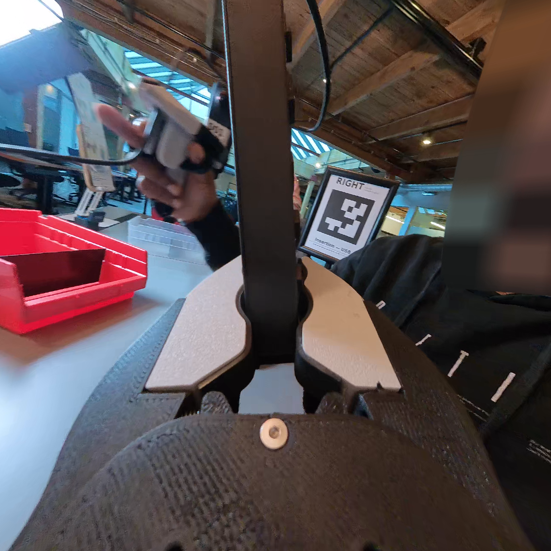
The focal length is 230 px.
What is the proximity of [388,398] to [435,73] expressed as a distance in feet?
14.94

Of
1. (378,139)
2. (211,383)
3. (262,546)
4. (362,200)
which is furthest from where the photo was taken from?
(378,139)

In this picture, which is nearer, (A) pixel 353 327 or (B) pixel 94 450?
(B) pixel 94 450

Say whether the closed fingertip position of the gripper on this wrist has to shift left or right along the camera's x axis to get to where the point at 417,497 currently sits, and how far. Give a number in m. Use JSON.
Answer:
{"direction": "right", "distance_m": 0.026}

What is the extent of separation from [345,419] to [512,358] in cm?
28.7

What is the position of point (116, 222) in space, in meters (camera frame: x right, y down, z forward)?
(-0.790, -0.261, 1.146)

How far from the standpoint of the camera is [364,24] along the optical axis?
107.92 inches

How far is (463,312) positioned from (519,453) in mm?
139

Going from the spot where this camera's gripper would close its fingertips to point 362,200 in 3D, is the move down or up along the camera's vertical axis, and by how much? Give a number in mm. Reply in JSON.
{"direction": "up", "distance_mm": 237}

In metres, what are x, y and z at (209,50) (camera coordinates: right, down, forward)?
(-1.080, -3.654, 3.757)

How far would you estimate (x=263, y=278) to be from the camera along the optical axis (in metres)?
0.09

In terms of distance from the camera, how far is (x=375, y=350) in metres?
0.07

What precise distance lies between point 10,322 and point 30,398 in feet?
0.43

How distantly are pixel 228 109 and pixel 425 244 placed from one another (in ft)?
1.24

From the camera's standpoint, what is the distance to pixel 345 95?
4.04 metres

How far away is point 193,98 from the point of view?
494.9 cm

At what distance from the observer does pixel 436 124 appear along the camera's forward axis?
3.76 meters

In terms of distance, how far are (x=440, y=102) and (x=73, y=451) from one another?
5136 mm

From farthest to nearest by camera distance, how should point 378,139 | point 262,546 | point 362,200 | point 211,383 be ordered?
1. point 378,139
2. point 362,200
3. point 211,383
4. point 262,546

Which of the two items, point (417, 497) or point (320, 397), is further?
point (320, 397)

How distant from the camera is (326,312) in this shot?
0.287 feet

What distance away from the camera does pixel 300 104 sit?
4.57 meters

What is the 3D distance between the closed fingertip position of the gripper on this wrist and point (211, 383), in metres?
0.09

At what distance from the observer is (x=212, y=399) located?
5.9 cm

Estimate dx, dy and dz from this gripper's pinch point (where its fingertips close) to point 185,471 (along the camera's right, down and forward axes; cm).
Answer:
(-1.7, 4.7, -10.0)

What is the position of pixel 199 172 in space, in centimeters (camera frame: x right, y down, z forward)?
(-8.8, -11.9, 26.7)

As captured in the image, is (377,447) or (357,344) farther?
(357,344)
